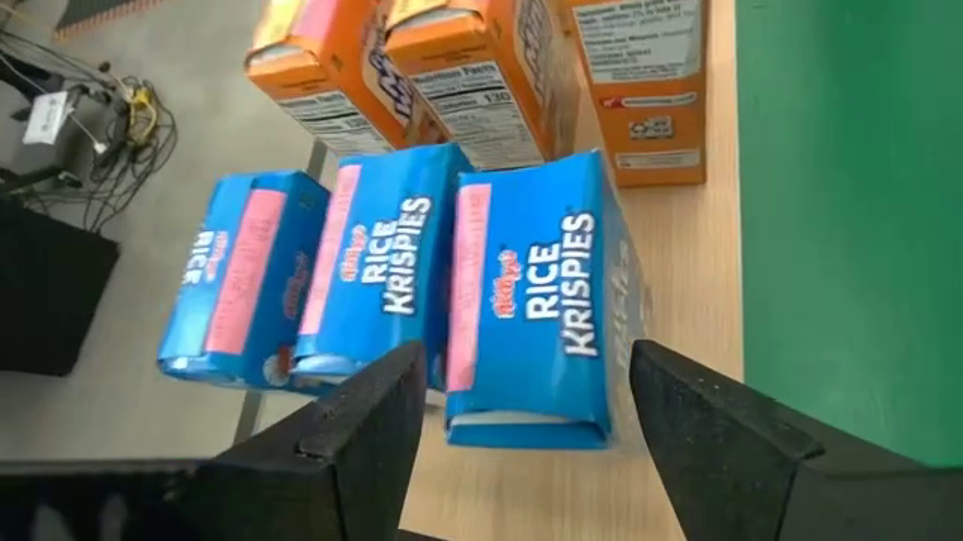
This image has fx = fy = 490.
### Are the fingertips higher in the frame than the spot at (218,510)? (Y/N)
Y

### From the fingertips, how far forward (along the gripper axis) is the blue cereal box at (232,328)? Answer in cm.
3.3 centimeters

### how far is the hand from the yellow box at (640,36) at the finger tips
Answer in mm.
111 millimeters

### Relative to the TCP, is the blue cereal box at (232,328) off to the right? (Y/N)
N

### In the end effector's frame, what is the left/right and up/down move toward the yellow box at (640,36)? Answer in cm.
3.8 centimeters right, 7.4 centimeters up

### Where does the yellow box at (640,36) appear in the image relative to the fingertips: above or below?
above

